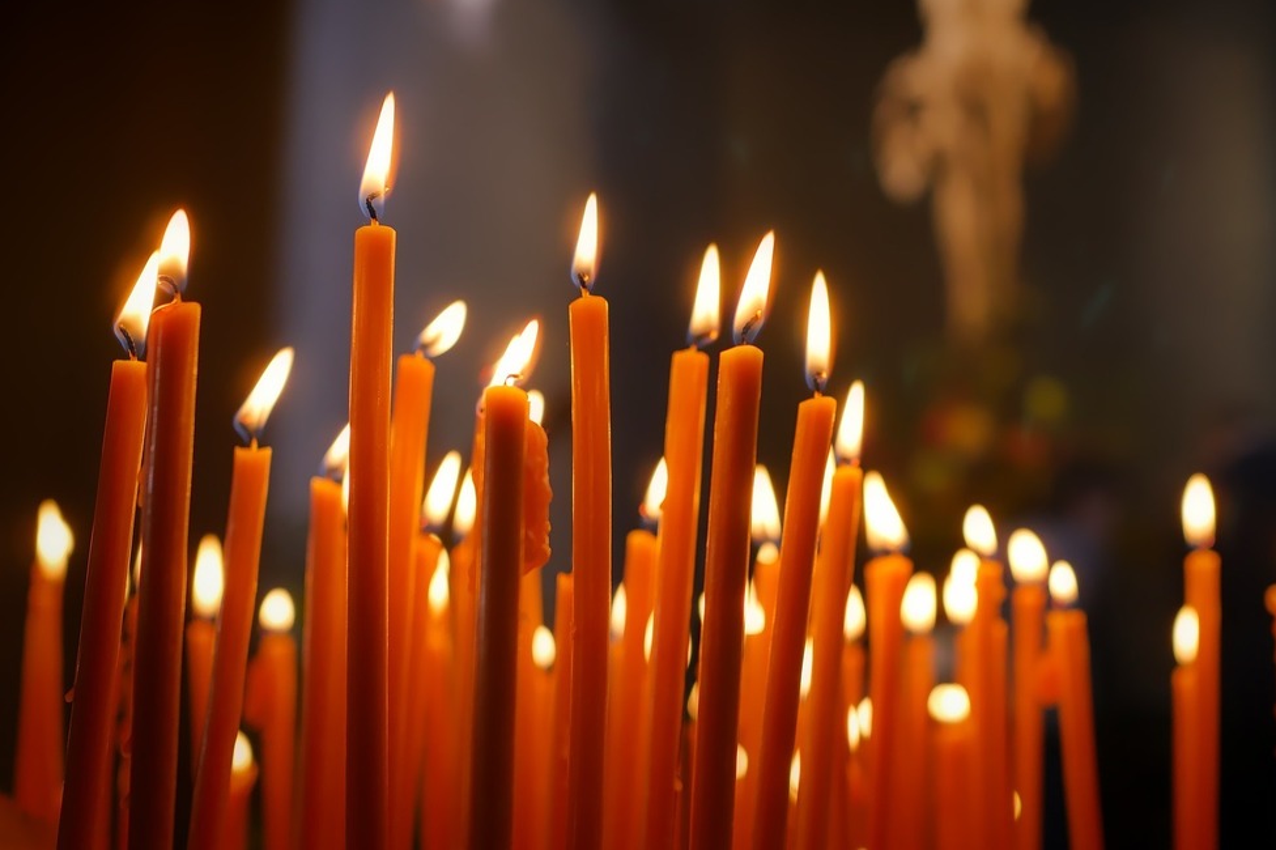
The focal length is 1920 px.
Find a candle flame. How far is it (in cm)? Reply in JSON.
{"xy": [378, 164], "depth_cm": 41.4}
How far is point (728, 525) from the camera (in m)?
0.399
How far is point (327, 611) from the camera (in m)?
0.420
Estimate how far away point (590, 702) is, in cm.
39.9
